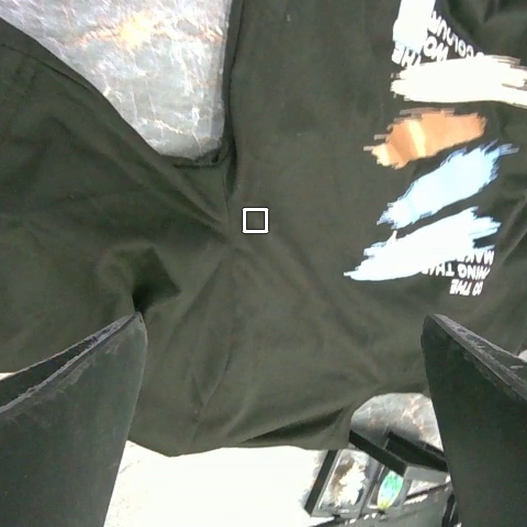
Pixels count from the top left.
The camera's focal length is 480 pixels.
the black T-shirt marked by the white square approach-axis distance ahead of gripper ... 14 cm
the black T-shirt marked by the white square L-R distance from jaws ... Left 2 cm
